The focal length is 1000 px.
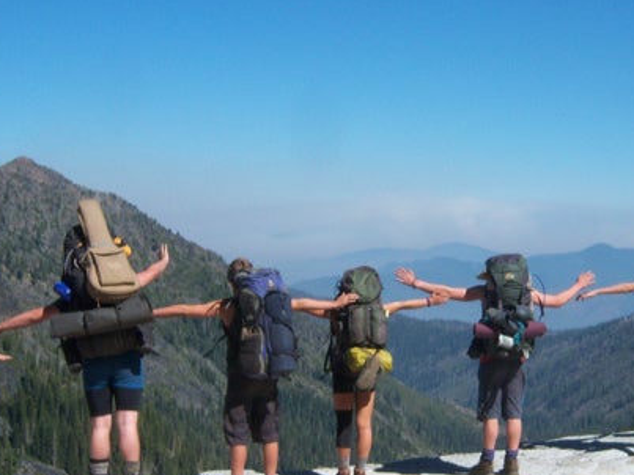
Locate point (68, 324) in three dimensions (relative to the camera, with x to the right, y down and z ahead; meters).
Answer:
(-2.83, 1.00, 11.74)

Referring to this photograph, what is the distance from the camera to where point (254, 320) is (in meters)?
12.1

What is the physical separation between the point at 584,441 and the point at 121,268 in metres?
8.66

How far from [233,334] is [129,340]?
123 centimetres

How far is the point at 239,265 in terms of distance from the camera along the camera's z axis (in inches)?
496

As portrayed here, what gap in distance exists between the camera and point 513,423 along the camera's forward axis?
13.5 metres

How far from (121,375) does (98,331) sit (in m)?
0.70

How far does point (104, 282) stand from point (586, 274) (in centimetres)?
755

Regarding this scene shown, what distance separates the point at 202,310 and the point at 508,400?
4.30m

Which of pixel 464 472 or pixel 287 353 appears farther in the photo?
pixel 464 472

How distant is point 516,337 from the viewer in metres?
13.3

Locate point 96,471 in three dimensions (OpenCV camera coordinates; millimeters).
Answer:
(-2650, 2826, 12308)

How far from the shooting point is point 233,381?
488 inches

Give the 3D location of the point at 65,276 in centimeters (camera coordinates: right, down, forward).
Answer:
(-296, 46, 1214)

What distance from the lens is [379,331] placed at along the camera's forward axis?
13371mm

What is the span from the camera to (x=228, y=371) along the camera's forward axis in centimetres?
1230

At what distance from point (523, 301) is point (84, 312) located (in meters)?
5.75

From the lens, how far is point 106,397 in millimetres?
12187

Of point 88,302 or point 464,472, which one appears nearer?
point 88,302

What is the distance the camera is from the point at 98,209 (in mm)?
12140
